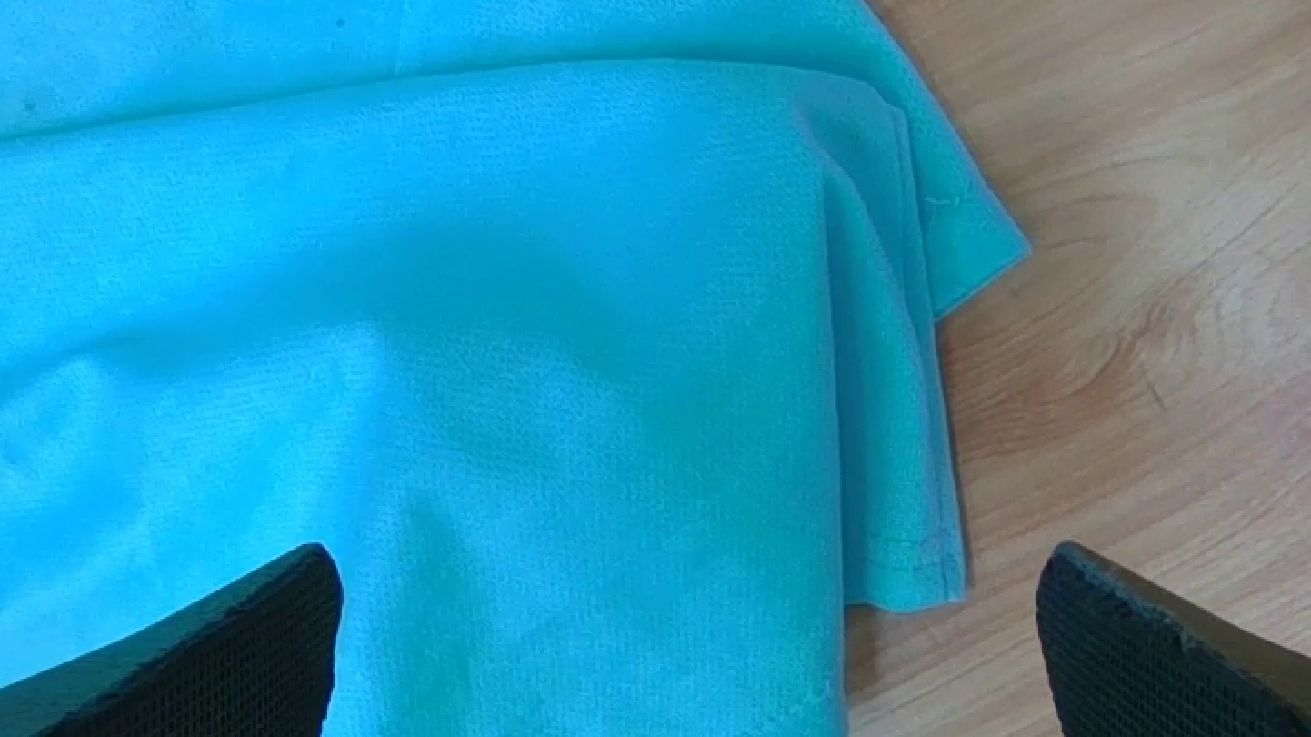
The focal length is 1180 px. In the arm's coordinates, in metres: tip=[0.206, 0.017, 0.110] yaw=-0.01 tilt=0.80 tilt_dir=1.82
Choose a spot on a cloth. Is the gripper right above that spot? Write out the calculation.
Cloth: pixel (339, 179)
Going straight down, the gripper lands at: (812, 467)
Gap right in the image: about -0.102 m
Gap up in the image: about 0.059 m
Image right, in the arm's axes = (cos(yaw), sin(yaw)) = (cos(-0.01), sin(-0.01)) = (1.000, -0.010)
Image up, in the arm's axes = (-sin(yaw), cos(yaw)) = (0.010, 1.000)
Move = gap right * image right + gap up * image up = -0.102 * (1.000, -0.010) + 0.059 * (0.010, 1.000) = (-0.101, 0.060) m
Goal = tip + move = (0.206, 0.017) + (-0.101, 0.060) = (0.105, 0.077) m
Length of the move = sqrt((-0.101)^2 + 0.060^2) = 0.117 m
Lined up (within 0.02 m)? 0.117 >= 0.02, so no
